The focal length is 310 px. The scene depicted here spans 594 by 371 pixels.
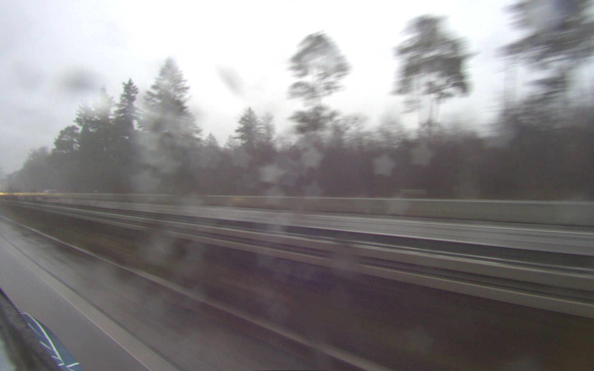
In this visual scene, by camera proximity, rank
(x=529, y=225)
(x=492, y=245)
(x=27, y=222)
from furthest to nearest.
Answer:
(x=27, y=222), (x=492, y=245), (x=529, y=225)

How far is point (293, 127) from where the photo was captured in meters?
38.3

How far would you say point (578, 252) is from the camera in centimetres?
285

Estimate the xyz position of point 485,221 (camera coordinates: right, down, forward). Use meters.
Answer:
(1.82, 0.34, 2.90)

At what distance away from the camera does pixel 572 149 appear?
24316 millimetres

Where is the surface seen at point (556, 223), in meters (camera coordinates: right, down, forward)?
(2.12, 0.31, 2.48)

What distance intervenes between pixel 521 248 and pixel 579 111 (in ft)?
98.5

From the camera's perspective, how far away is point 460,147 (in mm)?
28742

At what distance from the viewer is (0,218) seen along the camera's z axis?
16178 millimetres

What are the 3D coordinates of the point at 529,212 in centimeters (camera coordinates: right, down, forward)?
(199, 23, 260)

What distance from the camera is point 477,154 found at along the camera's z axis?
79.2 feet

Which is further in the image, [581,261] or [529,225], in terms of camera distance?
[581,261]

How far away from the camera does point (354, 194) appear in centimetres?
374

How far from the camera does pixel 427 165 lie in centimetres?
2779

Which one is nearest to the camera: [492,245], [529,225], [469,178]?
[529,225]

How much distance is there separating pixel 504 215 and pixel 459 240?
0.85 m

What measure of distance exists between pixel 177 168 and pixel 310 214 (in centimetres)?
6308

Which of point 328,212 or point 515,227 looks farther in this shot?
point 328,212

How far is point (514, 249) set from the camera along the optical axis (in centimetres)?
285

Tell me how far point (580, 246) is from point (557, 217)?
668 millimetres

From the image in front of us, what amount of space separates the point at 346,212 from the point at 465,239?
4.36 ft

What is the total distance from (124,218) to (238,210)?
4.19 meters

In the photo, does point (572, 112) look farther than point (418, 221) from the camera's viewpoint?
Yes
